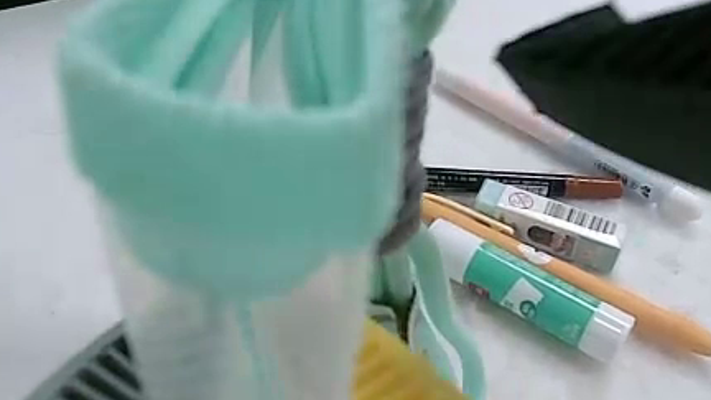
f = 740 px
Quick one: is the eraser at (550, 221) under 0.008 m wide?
No.
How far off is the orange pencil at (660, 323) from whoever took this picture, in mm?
268
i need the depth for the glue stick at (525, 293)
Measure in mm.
274
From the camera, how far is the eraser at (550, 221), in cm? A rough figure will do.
30
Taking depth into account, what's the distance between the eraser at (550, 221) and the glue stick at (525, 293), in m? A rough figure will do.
0.04
